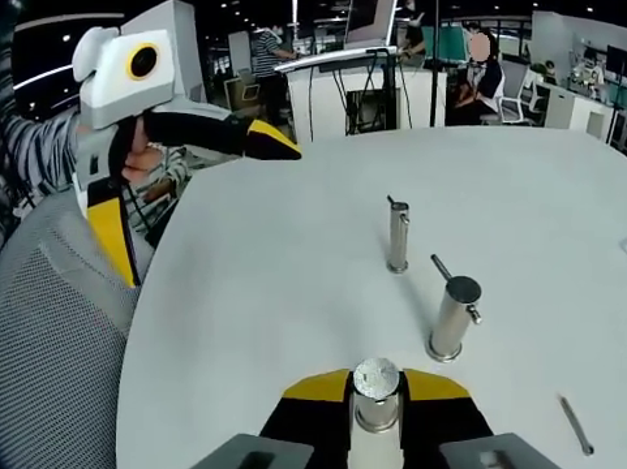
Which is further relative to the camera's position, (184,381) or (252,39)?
(252,39)

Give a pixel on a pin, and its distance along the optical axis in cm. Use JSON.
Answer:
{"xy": [378, 379], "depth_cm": 10.2}

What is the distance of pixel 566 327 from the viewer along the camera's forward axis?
14.0 cm

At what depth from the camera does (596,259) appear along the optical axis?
178 mm

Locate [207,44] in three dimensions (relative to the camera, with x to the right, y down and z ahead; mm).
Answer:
(-1893, -3106, 3540)

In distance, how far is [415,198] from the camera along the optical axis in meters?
0.311

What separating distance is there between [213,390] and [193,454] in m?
0.052

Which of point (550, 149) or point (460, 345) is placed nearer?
point (460, 345)

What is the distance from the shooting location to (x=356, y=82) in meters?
1.710

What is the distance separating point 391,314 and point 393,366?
9.0 cm

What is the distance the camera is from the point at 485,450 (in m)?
0.040

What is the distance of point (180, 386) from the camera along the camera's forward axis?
169mm

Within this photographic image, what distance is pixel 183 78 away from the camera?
2.938m

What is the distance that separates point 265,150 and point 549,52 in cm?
553.1

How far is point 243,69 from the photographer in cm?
389.2

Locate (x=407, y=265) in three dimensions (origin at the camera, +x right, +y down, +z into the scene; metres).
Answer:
(0.079, 0.026, 0.223)

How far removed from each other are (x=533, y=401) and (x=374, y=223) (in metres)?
0.224

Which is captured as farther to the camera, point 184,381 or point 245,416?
point 184,381
